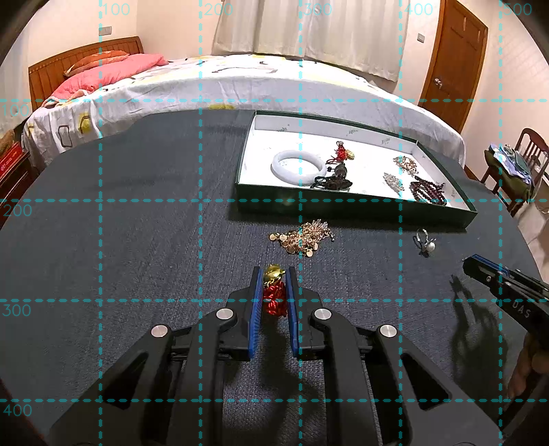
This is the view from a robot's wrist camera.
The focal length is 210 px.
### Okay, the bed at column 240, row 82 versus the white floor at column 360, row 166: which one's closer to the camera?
The white floor

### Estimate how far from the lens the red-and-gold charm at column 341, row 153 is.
290 mm

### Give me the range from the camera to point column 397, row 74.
1377 mm

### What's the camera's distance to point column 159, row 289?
139 mm

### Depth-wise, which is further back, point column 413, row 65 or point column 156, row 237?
Point column 413, row 65

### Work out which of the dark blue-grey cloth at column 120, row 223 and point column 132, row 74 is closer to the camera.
The dark blue-grey cloth at column 120, row 223

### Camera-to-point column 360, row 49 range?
1249 mm

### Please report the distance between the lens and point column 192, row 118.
381 mm

